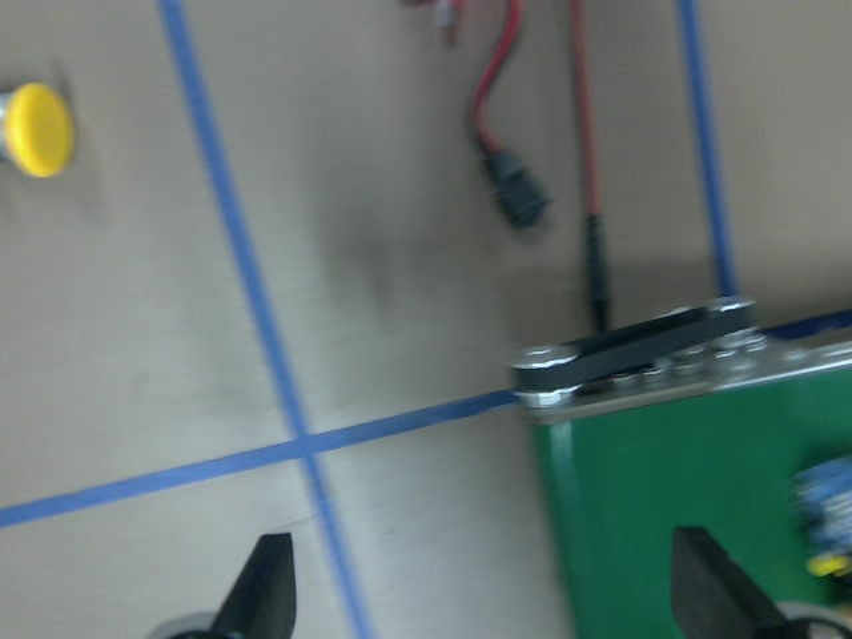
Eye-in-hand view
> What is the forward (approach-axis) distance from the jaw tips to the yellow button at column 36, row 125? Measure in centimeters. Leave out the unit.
11.0
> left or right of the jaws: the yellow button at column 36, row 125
left
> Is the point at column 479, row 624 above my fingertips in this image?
no
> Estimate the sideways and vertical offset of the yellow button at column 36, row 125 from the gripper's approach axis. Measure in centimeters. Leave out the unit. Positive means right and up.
[-17.8, 12.8]
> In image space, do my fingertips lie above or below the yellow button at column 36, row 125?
below
